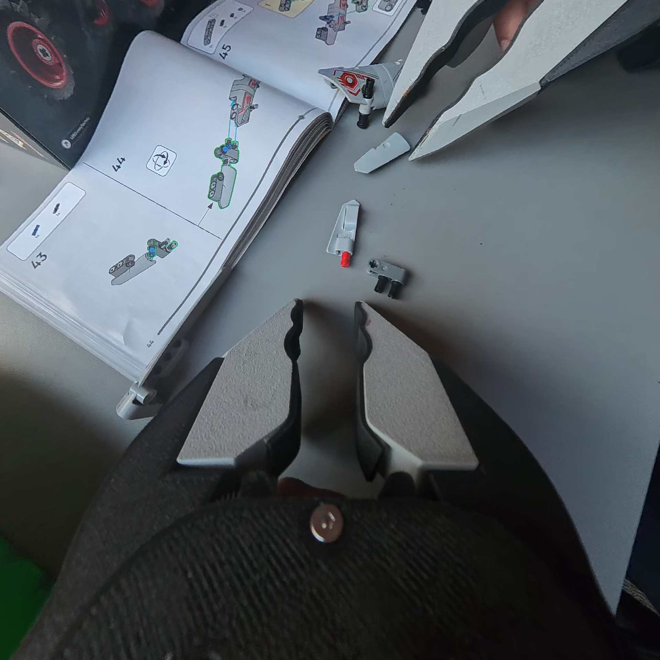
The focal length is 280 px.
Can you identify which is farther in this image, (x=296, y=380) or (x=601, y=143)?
(x=601, y=143)

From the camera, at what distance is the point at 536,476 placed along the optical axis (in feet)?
0.20

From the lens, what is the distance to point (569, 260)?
15.9cm

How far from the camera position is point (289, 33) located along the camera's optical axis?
19.4cm

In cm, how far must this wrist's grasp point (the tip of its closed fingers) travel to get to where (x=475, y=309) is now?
8.1

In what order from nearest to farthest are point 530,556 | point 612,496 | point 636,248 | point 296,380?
point 530,556 < point 296,380 < point 612,496 < point 636,248

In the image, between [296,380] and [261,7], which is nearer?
[296,380]

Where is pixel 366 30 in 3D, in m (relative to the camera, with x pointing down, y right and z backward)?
(-0.216, 0.026, -0.200)

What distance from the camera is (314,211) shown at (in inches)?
6.67

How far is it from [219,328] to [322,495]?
0.330 feet

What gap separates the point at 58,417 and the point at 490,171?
0.28 meters

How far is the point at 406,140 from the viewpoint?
0.18 metres

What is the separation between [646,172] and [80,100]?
1.133 ft

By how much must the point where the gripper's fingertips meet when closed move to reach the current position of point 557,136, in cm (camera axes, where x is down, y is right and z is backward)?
(-11.0, 14.8, -2.7)

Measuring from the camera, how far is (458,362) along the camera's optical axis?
0.483 feet

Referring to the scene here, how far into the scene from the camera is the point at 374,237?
0.17 m

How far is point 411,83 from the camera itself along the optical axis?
150mm

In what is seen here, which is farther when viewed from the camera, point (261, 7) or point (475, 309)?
point (261, 7)

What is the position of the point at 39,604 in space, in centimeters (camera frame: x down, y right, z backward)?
(11.6, -12.3, -11.7)

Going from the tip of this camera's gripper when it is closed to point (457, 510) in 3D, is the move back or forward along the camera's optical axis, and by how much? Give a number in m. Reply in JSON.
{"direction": "back", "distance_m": 0.099}

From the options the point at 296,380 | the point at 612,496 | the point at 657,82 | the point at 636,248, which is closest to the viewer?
the point at 296,380

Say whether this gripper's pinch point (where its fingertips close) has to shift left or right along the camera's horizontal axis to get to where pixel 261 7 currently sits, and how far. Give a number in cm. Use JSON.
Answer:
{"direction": "left", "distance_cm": 5.0}

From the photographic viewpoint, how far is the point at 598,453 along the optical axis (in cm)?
13.6

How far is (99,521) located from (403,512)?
0.190 ft

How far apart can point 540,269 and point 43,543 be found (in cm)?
28.9

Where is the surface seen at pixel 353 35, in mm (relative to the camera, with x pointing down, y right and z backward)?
(-210, 17, -198)

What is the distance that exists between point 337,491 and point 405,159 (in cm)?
19.7
